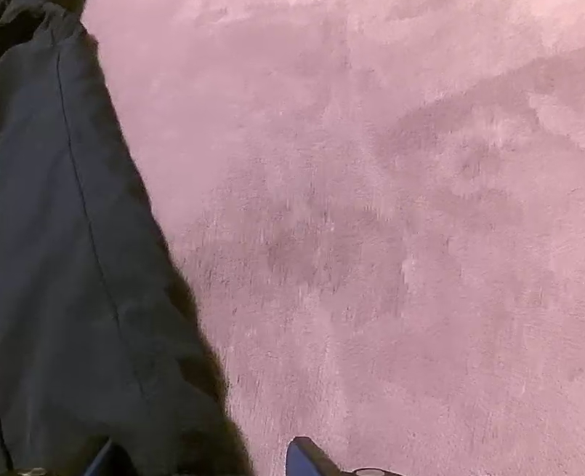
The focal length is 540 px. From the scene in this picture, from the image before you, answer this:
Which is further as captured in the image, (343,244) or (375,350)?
(343,244)

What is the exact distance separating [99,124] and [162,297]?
130 mm

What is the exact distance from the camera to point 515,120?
19.1cm

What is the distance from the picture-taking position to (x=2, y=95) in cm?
33.3

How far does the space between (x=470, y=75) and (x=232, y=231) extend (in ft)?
0.383

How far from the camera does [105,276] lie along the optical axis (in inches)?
8.00

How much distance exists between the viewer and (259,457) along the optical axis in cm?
15.3

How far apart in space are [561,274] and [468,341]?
0.126 feet

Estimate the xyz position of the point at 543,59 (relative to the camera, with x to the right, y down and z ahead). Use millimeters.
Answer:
(107, -77, 203)

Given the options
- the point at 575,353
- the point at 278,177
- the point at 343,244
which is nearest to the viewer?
the point at 575,353

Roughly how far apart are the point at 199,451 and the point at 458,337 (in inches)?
3.32

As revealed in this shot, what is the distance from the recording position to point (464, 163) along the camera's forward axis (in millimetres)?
187

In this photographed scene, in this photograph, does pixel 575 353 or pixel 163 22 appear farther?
pixel 163 22

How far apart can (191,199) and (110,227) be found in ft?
0.118

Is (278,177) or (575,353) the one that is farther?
(278,177)

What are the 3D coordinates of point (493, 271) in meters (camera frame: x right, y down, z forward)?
(0.064, 0.009, 0.163)

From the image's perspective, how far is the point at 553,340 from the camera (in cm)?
14.5

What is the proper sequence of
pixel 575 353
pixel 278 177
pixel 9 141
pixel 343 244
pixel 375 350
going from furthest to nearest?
pixel 9 141
pixel 278 177
pixel 343 244
pixel 375 350
pixel 575 353

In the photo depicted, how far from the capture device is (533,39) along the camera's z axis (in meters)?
0.211

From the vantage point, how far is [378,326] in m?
0.167

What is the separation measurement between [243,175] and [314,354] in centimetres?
8.7

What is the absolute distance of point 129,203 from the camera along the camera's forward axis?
222 mm

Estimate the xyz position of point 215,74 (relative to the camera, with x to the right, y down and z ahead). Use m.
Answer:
(-0.037, -0.085, 0.269)
